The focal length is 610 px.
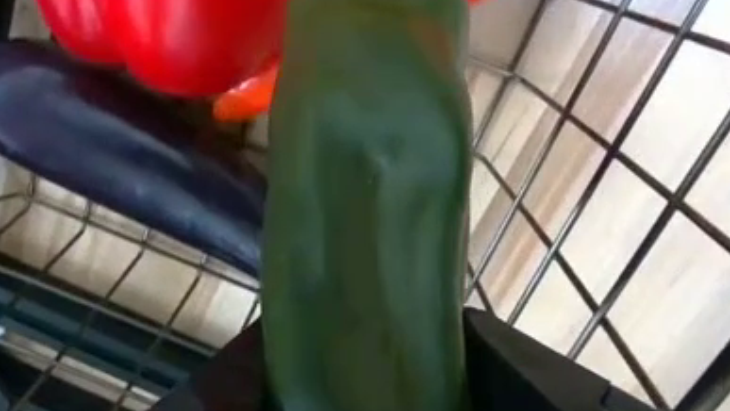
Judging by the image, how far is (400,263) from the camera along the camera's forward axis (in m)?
0.079

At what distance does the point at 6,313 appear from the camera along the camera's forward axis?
0.238m

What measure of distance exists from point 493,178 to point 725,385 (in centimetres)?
12.4

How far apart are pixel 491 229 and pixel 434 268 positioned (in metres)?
0.151

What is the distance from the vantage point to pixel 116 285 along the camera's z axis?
23.7cm

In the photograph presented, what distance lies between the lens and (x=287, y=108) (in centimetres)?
9.1

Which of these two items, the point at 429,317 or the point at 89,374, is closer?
the point at 429,317

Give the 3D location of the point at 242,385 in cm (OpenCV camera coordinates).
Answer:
(-1.5, 2.2, 7.3)

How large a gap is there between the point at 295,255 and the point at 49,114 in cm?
13.8

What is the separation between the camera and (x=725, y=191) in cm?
21.3

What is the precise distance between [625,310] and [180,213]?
16.6cm

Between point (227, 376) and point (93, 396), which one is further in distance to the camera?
point (93, 396)

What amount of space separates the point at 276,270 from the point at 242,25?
0.082m

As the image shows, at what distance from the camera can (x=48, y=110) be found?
18.1 centimetres

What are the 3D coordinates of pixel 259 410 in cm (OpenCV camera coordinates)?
(-1.2, 2.4, 7.1)

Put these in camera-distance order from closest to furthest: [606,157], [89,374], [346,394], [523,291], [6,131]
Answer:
1. [346,394]
2. [606,157]
3. [6,131]
4. [523,291]
5. [89,374]

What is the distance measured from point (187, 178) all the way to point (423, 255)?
0.129 metres

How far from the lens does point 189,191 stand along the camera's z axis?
0.627ft

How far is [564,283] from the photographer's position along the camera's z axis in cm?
23.1

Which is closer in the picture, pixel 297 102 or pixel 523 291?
pixel 297 102

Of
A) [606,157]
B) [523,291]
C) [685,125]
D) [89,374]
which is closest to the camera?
[606,157]

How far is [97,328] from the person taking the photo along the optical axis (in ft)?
0.790

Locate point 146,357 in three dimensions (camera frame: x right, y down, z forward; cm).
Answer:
(-9.0, 6.2, 24.2)
